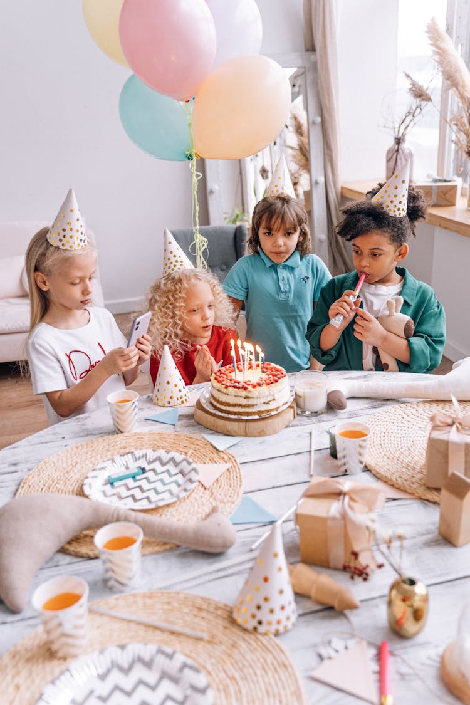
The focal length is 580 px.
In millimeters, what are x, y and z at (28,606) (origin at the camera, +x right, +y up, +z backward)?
(-321, -395, -903)

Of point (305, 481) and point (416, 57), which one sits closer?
point (305, 481)

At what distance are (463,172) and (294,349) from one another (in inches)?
85.1

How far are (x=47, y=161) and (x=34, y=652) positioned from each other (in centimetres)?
415

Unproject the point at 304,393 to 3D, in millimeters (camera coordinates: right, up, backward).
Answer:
(176, -104, -1474)

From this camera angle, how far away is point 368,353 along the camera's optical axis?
186 centimetres

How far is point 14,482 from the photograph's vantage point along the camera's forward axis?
4.03 feet

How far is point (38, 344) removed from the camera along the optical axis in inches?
66.7

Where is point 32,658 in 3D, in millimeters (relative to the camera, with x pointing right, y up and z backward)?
(-279, -422, -799)

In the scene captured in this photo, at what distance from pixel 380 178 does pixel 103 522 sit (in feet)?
13.4

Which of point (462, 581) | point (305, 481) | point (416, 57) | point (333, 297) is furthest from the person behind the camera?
point (416, 57)

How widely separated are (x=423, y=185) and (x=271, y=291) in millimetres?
1767

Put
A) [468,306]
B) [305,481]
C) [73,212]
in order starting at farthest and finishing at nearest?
1. [468,306]
2. [73,212]
3. [305,481]

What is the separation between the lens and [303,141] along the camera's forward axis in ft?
14.0

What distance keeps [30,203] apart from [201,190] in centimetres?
132

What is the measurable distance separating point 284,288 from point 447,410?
107cm

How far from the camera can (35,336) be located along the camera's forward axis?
67.4 inches

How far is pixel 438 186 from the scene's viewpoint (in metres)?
3.54

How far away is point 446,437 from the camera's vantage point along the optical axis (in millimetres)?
1086

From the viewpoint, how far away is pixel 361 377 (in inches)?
65.4

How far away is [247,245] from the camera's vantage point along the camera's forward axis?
8.05 feet

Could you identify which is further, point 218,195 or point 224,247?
point 218,195

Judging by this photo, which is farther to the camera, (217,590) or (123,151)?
(123,151)
